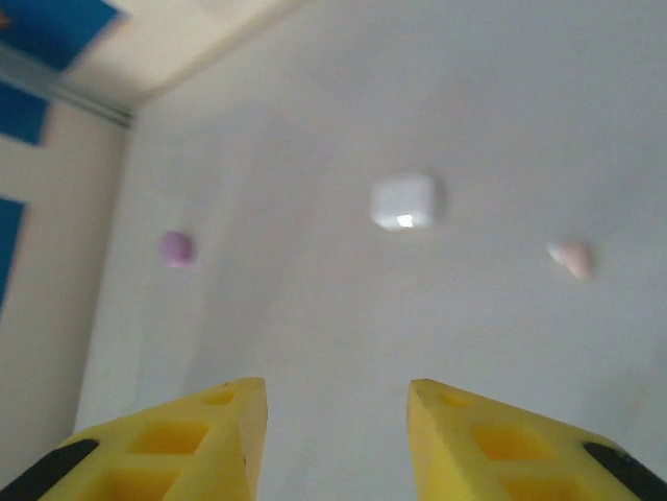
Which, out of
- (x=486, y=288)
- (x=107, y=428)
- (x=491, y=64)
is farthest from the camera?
(x=491, y=64)

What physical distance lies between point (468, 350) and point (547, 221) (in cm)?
10.9

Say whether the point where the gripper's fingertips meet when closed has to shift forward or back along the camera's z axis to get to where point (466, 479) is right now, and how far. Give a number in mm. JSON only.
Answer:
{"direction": "back", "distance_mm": 37}

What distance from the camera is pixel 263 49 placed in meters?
0.58

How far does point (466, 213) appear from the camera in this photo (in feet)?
1.09

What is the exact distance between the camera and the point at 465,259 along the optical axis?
32.3cm

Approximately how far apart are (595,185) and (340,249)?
220 mm

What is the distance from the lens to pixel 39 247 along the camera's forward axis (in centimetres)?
73.2

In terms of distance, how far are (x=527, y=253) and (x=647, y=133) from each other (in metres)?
0.11

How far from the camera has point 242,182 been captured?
0.54 meters

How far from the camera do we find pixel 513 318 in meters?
0.29

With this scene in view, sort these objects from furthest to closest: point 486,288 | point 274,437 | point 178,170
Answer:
point 178,170 → point 274,437 → point 486,288

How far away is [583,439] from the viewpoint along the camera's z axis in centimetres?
6.4

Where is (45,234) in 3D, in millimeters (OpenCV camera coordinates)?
(-523, -30, 741)

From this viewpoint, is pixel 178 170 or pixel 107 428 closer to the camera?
pixel 107 428

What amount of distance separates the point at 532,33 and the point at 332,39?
237 millimetres

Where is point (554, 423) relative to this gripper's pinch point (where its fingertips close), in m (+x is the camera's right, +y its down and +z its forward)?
(0.037, -0.004, -0.024)

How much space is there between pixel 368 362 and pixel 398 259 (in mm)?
94

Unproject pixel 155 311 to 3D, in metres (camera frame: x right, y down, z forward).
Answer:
(-0.261, 0.091, 0.606)

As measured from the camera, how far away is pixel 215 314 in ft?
1.68

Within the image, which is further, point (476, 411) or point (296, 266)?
point (296, 266)

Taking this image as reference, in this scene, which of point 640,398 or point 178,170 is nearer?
point 640,398

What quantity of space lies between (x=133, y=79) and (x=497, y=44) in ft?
2.24

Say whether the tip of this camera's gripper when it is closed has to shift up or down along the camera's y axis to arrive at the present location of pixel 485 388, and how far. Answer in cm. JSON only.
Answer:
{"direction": "down", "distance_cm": 6.5}

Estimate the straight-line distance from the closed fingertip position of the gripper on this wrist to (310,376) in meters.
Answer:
0.32

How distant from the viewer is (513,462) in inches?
2.29

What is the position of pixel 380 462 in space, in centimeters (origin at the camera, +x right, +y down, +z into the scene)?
(4.0, 17.2, 33.0)
